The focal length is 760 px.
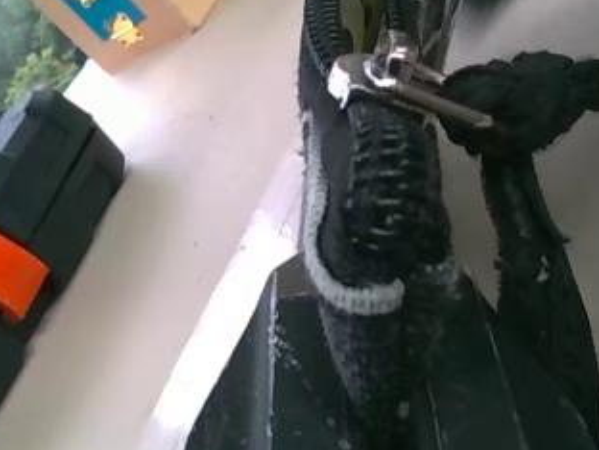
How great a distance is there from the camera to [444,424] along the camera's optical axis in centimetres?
6.3

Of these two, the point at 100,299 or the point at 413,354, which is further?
the point at 100,299

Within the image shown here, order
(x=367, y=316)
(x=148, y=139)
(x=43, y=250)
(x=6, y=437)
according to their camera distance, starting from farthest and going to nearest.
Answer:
(x=148, y=139) → (x=43, y=250) → (x=6, y=437) → (x=367, y=316)

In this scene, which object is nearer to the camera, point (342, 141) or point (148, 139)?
point (342, 141)

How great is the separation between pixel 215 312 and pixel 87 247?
135mm

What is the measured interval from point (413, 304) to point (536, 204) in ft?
0.163

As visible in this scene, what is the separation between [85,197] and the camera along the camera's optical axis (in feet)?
1.213

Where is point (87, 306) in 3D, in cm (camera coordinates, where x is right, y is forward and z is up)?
(-9.0, 32.6, -3.5)

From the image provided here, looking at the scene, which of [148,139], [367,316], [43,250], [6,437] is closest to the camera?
[367,316]

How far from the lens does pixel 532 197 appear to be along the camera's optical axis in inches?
4.20

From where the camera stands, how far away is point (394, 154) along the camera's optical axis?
69 mm

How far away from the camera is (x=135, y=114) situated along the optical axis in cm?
45.2

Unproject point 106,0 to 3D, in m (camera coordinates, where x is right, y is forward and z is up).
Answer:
(-0.122, 0.485, 0.142)

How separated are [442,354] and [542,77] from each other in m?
0.047

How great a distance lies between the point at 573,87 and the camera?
0.101m

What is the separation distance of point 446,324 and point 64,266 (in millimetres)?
302

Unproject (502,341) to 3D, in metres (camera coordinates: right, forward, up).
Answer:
(0.019, 0.072, -0.011)

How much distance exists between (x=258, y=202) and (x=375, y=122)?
21.7 cm

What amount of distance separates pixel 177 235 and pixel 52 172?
0.083 meters

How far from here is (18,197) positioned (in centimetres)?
33.9

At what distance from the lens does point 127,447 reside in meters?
0.239

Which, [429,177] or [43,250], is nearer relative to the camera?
[429,177]

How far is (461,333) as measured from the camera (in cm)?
7.3
